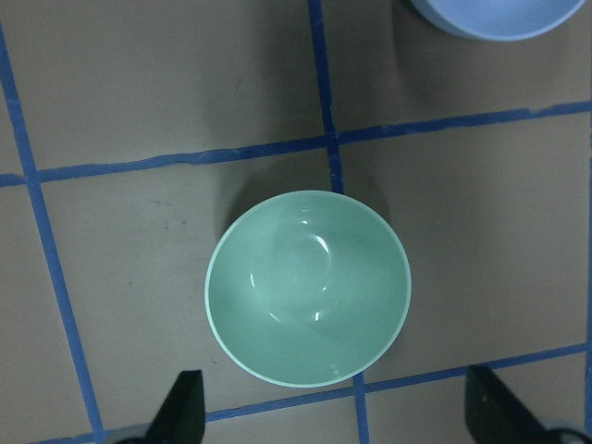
Estimate how much forward motion is left before the fingertips come level with the green bowl @ 309,277. Answer in cm. Approximately 21.0 centimeters.
I need to line up with the green bowl @ 309,277. How far sideways in cm? Roughly 0.5 centimeters left.
